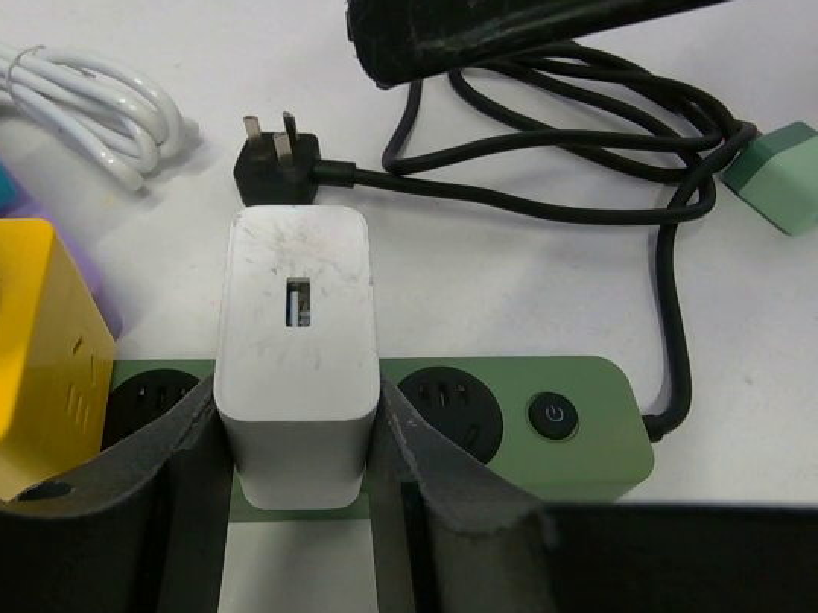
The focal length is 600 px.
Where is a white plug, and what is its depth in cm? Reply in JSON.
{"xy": [295, 384], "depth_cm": 11.2}
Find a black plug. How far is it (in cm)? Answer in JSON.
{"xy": [275, 163], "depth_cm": 26.1}
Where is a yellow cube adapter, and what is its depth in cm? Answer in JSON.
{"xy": [15, 422], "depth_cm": 12.0}
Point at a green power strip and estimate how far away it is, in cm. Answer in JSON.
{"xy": [602, 460], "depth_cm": 18.4}
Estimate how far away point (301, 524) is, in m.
0.20
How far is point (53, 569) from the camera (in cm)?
5.0
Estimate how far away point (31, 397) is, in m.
0.13
